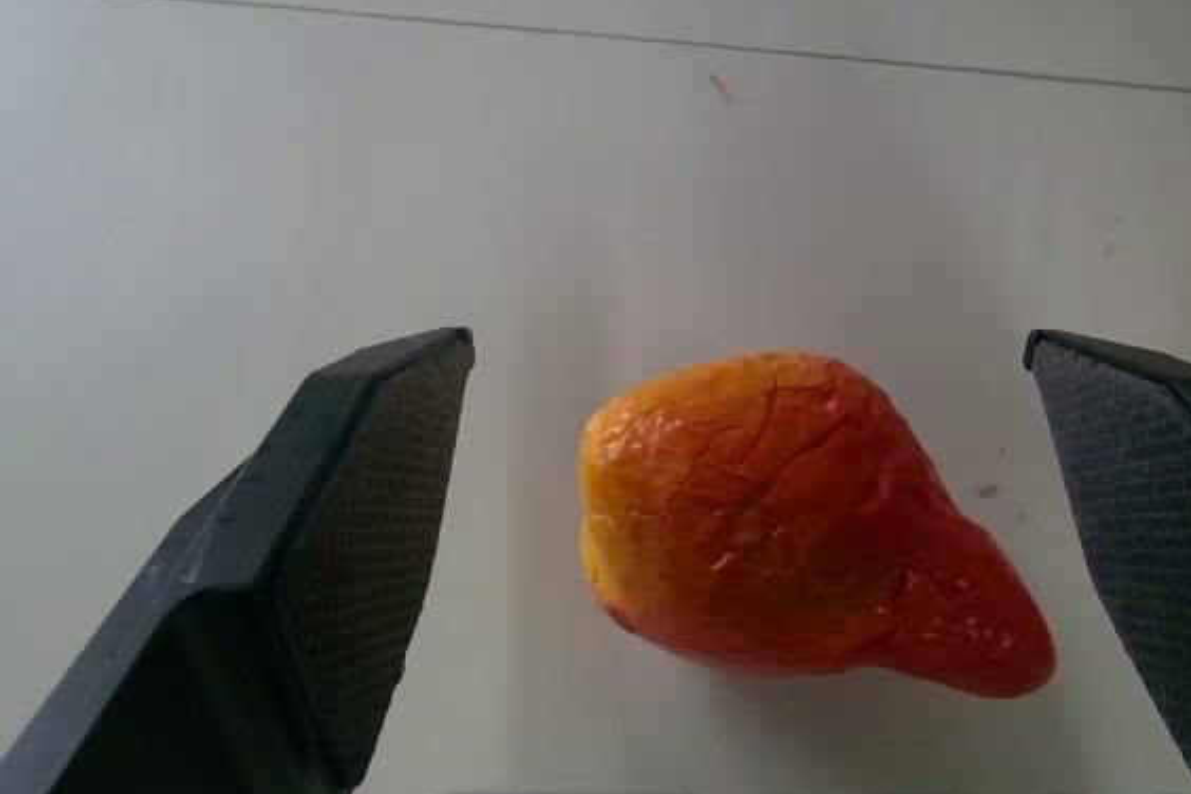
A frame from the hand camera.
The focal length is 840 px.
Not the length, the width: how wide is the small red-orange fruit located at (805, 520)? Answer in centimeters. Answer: 6.0 cm
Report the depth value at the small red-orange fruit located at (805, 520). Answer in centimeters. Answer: 11.4 cm
